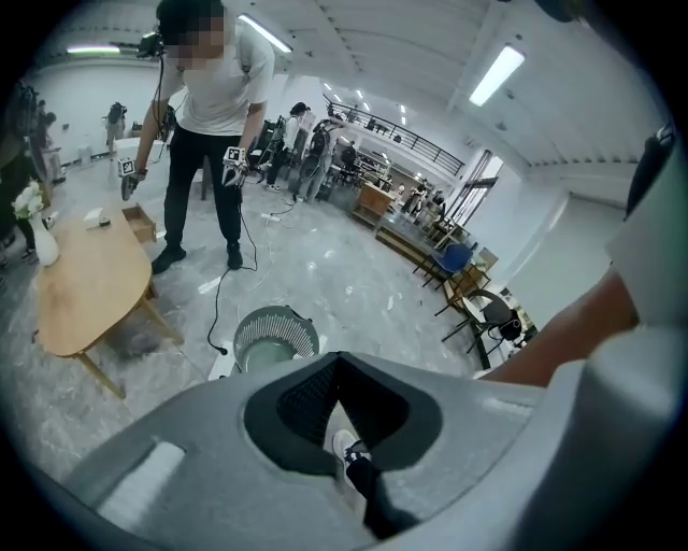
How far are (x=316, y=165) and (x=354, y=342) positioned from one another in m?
2.67

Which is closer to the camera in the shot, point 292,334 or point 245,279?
point 292,334

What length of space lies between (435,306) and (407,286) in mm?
479

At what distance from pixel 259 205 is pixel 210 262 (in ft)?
4.27

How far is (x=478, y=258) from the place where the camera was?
2.08 meters

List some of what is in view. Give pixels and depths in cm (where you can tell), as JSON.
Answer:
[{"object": "black cable", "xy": [216, 312]}, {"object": "wooden worktop", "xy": [81, 285]}, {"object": "white vase", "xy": [42, 249]}, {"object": "pale green slatted basket", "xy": [276, 336], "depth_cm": 80.5}, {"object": "grey marble floor", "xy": [354, 290], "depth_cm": 153.8}, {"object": "person", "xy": [210, 129]}]

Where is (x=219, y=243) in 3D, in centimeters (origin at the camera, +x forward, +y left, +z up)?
(121.3, 105.0, 24.2)

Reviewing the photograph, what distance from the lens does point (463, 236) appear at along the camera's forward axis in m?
3.10

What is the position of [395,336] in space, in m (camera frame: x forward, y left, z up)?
(1.287, -0.459, -0.549)

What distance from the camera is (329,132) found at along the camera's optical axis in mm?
2081

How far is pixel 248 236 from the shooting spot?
145.6 centimetres

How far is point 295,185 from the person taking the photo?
299.9 centimetres

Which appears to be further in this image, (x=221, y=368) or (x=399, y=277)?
(x=399, y=277)

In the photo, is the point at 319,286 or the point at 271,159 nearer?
the point at 319,286

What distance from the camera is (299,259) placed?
152.4cm

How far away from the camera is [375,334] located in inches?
48.15

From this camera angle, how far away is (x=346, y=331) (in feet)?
3.72

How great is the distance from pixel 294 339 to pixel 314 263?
35.93 inches
